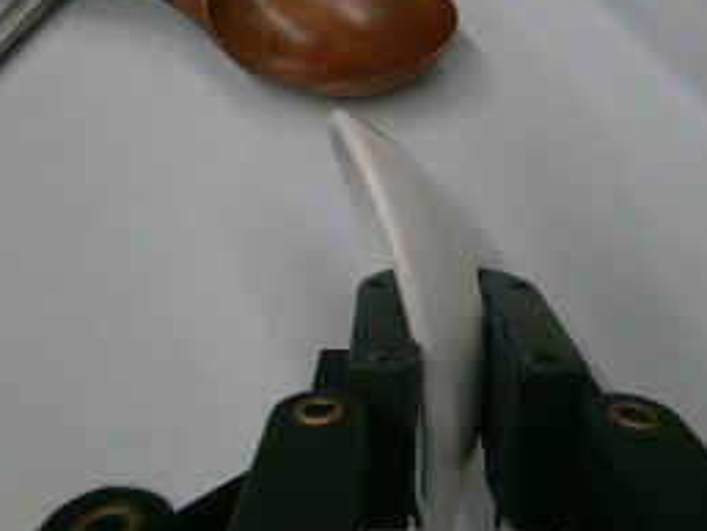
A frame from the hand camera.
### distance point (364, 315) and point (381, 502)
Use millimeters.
approx. 26 mm

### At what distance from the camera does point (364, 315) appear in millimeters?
approx. 86 mm

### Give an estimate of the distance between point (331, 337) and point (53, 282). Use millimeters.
approx. 66 mm

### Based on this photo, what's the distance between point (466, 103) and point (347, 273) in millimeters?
approx. 54 mm

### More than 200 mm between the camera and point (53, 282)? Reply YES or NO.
NO

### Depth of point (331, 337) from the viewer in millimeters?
approx. 128 mm

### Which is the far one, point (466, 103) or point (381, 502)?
point (466, 103)

